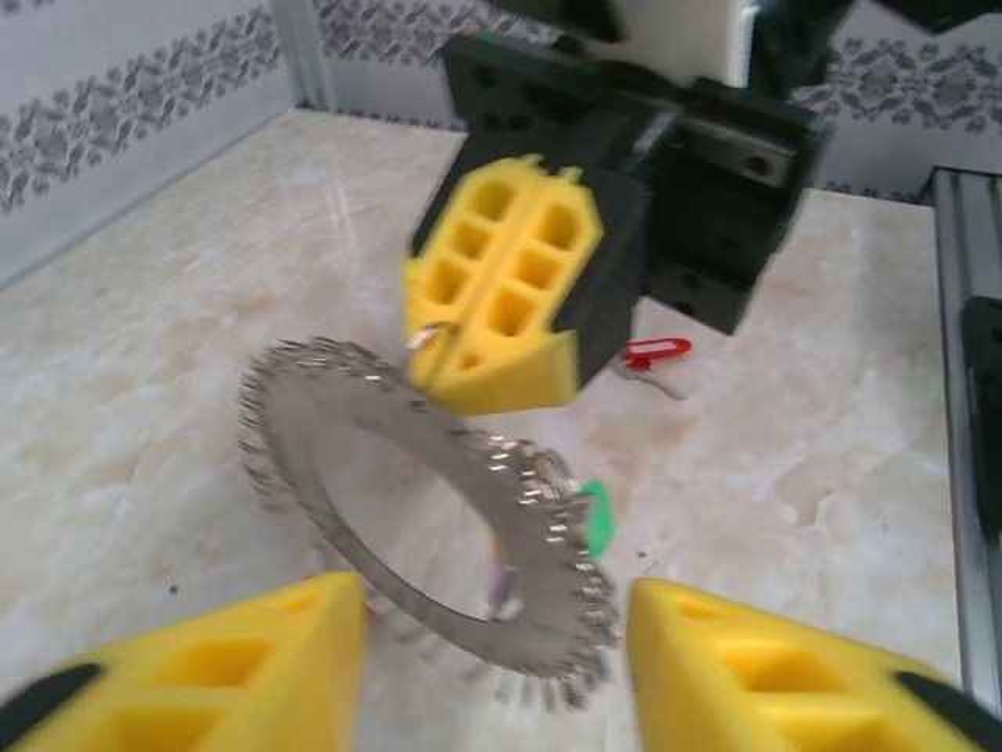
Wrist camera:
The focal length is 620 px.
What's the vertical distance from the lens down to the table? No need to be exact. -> 29 cm
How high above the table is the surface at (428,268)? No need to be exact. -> 20 cm
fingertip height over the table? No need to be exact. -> 20 cm
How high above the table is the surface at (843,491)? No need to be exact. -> 0 cm
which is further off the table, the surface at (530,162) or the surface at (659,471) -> the surface at (530,162)
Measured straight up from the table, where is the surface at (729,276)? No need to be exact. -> 19 cm
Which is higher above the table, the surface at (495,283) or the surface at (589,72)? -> the surface at (589,72)
